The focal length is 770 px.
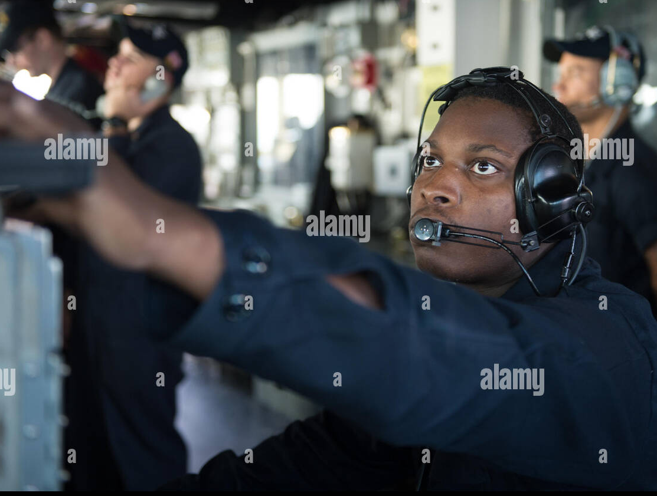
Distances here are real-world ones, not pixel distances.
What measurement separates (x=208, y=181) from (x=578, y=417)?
806 centimetres

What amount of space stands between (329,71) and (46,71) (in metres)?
3.23

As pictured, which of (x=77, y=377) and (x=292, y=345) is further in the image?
(x=77, y=377)

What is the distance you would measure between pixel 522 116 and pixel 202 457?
2906mm

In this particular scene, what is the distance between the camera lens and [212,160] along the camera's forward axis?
8.49 metres

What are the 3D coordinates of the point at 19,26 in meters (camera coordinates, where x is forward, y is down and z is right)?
(3.27, -0.94, -1.31)

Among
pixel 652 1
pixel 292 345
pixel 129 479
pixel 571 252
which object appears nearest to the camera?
pixel 292 345

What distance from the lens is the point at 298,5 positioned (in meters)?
6.84

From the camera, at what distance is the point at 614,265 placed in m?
2.41

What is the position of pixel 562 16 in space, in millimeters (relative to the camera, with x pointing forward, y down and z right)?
(4062, -1232, 1242)

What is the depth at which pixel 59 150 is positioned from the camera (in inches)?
17.3

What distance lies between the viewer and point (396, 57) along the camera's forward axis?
5.60 meters

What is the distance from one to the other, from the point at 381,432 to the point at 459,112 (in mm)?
627

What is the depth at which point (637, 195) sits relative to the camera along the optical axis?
2347 mm

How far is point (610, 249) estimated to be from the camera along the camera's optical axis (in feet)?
7.87

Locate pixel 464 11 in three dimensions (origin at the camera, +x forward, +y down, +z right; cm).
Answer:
(386, -119, 68)

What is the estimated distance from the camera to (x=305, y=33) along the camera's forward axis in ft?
22.2

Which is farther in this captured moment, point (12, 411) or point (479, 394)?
point (479, 394)

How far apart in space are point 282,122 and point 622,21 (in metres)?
3.96

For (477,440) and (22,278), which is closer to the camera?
(22,278)

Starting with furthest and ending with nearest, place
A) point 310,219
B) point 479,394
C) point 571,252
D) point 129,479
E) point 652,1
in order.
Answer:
point 310,219, point 652,1, point 129,479, point 571,252, point 479,394

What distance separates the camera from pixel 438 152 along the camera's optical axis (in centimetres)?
111

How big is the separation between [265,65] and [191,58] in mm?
1696
